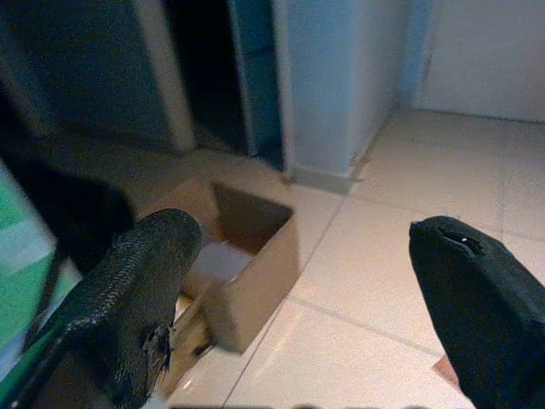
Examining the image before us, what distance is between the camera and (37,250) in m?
0.345

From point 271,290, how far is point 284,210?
0.697 ft

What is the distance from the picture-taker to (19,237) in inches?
12.86

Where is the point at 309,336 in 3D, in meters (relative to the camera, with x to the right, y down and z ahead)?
(0.088, 0.344, 0.897)

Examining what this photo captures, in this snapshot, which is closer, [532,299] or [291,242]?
[532,299]

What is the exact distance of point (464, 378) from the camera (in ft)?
0.268

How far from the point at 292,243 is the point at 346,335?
273mm

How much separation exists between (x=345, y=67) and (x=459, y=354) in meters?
1.089

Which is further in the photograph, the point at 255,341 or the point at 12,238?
the point at 255,341

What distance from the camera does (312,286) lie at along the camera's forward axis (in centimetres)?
101.2

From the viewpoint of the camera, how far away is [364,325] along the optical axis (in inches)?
35.83

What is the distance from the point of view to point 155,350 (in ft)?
0.247

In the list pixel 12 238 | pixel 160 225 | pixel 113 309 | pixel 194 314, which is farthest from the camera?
pixel 194 314

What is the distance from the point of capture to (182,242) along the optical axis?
0.292ft

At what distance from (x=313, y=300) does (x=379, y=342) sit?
0.201 metres

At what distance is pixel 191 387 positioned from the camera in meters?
0.831

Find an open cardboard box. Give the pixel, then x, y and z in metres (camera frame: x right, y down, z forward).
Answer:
[250,266], at (-0.056, 0.142, 0.791)

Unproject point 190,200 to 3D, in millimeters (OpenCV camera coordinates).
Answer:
(-254, -10, 1038)
